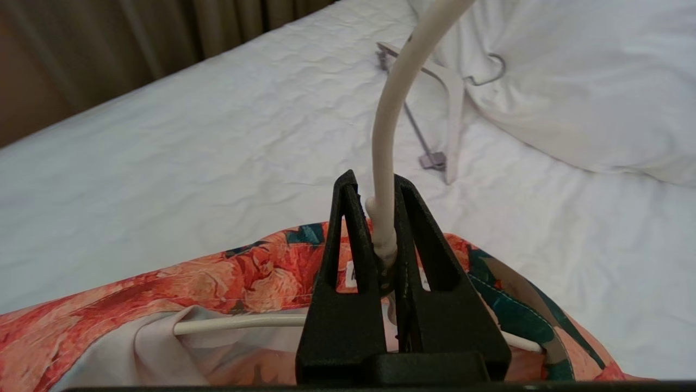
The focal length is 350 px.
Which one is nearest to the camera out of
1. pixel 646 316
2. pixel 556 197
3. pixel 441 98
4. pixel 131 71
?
pixel 646 316

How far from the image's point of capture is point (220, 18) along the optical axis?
133.5 centimetres

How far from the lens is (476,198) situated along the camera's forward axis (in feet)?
2.23

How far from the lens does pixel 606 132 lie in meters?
0.68

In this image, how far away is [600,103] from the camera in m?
0.66

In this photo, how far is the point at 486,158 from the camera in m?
0.74

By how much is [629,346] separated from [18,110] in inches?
71.31

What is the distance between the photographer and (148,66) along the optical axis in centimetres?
138.6

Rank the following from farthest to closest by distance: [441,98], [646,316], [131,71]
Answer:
1. [131,71]
2. [441,98]
3. [646,316]

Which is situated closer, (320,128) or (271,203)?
(271,203)

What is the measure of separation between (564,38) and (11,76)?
5.297 ft

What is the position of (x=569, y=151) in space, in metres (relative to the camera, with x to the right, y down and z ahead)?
(0.454, -0.094, 0.726)

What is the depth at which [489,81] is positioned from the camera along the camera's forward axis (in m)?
0.78

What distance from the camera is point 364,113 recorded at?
2.611ft

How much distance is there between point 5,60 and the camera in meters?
1.11

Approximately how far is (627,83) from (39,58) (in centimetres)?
165.3

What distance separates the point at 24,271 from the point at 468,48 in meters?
0.93

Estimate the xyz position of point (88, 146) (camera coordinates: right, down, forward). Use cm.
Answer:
(-49.7, -9.4, 65.3)

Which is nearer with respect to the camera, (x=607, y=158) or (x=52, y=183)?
(x=52, y=183)

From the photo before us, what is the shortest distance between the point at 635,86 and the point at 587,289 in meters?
0.38

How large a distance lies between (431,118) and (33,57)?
1.32 metres

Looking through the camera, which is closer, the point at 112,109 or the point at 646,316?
the point at 646,316

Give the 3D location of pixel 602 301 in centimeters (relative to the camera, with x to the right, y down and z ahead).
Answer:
(40.2, 16.9, 55.6)
